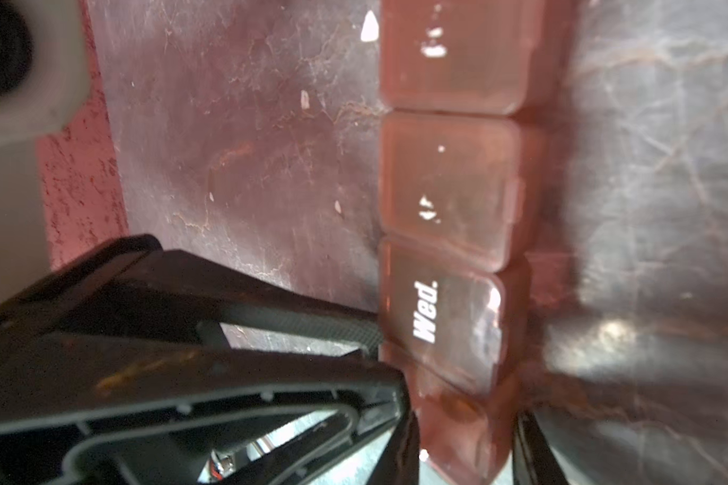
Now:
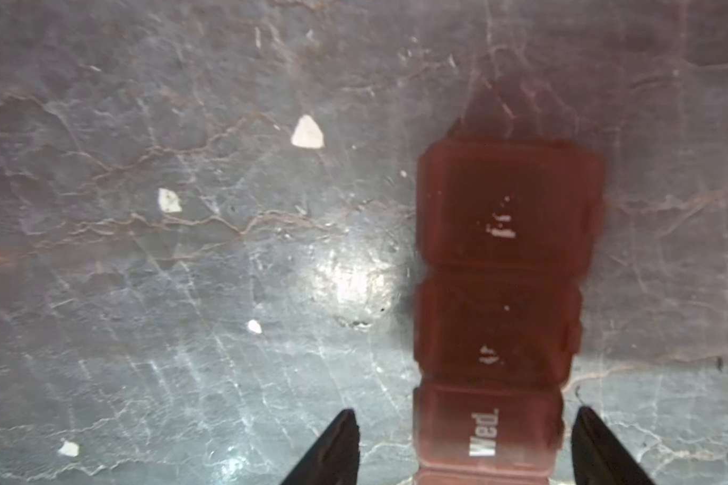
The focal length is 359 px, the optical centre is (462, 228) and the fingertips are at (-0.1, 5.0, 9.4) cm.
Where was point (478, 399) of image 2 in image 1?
[419, 263]
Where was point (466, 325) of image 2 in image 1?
[408, 168]
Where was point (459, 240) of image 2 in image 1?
[401, 67]
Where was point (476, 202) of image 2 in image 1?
[414, 18]
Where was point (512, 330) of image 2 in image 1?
[447, 178]
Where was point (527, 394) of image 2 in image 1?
[462, 269]
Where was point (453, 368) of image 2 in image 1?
[400, 221]
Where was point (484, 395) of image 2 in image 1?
[424, 258]
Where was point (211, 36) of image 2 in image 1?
out of view
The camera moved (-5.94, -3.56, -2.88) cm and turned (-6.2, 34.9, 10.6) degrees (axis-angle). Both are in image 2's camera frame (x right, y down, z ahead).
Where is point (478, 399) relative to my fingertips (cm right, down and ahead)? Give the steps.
Same point in image 1: (419, 263)
Lens distortion: small
Without the rotation = (419, 263) rotated by (6.2, -34.9, -10.6) degrees = (152, 262)
Parallax in x = 152 − 478 = -326 px
Pixels from centre = 152 − 462 = -310 px
Depth = (focal length × move right − pixels from centre × move ahead) ÷ parallax = (359 × (-5.94) − (-310) × (-2.88)) ÷ (-326) = (-2132.46 − 892.8) ÷ (-326) = -3025.26 ÷ (-326) = 9.3 cm
Right of the camera ≈ 0.4 cm
Down from the camera ≈ 4.2 cm
Offset = (right, down, depth) − fingertips = (0.4, 4.2, 9.3) − (-0.1, 5.0, 9.4) = (0.5, -0.8, -0.1) cm
Between the fingers? yes
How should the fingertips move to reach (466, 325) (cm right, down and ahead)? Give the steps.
Same point in image 1: (408, 168)
Lens distortion: small
Without the rotation = (408, 168) rotated by (6.2, -34.9, -10.6) degrees = (95, 137)
Parallax in x = 95 − 466 = -371 px
Pixels from centre = 95 − 462 = -367 px
Depth = (focal length × move right − pixels from centre × move ahead) ÷ parallax = (359 × (-5.94) − (-367) × (-2.88)) ÷ (-371) = (-2132.46 − 1056.96) ÷ (-371) = -3189.42 ÷ (-371) = 8.6 cm
Right of the camera = (x − centre x) × depth ÷ focal length = (466 − 462) × 8.6 ÷ 359 = 0.1 cm
Down from the camera = (y − centre y) × depth ÷ focal length = (325 − 228) × 8.6 ÷ 359 = 2.3 cm
Offset = (right, down, depth) − fingertips = (0.1, 2.3, 8.6) − (-0.1, 5.0, 9.4) = (0.2, -2.7, -0.8) cm
Between the fingers? no
